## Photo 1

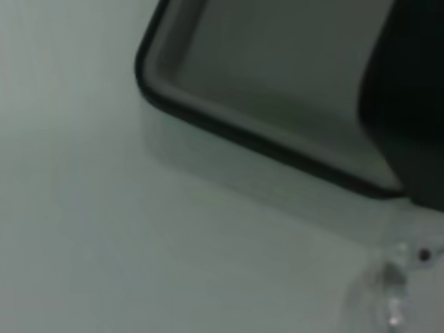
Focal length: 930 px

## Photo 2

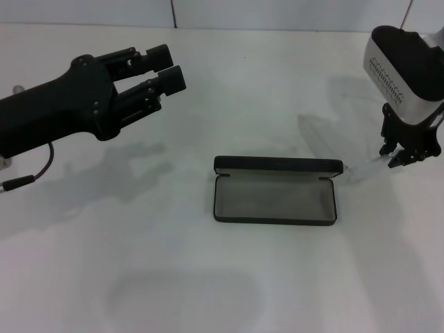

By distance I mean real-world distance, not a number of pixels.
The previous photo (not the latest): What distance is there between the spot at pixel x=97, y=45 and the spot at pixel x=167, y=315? Roughly 67 millimeters.
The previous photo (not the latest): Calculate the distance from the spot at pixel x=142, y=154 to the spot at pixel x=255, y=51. Roughly 37 millimeters.
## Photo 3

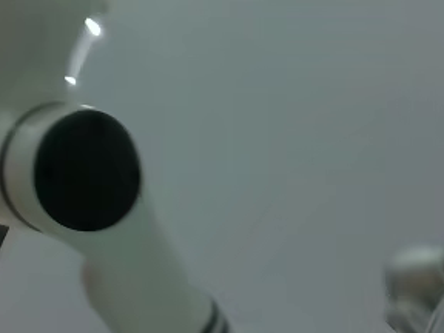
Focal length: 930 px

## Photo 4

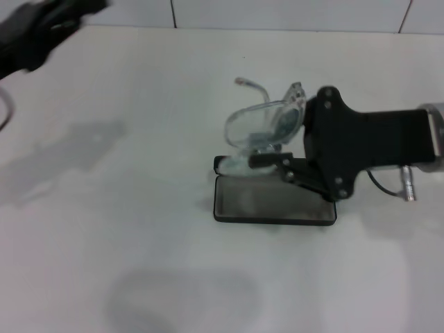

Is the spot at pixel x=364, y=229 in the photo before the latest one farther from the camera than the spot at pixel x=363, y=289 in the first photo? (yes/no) Yes.
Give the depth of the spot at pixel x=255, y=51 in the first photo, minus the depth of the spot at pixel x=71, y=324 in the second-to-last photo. -559 millimeters.
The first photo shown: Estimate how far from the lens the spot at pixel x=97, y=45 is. Roughly 224 millimeters.
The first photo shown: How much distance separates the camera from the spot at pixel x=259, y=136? Roughly 222 millimeters.
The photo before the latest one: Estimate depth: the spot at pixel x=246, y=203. Roughly 783 millimeters.
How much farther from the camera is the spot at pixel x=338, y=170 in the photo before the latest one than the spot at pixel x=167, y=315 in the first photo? 561 millimeters.
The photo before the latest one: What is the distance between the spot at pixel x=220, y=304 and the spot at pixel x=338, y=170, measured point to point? Roughly 148 millimeters.
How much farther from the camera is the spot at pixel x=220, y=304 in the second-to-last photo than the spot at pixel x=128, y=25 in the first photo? 544 millimeters.
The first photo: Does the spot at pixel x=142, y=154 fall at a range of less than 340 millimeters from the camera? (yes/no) Yes.
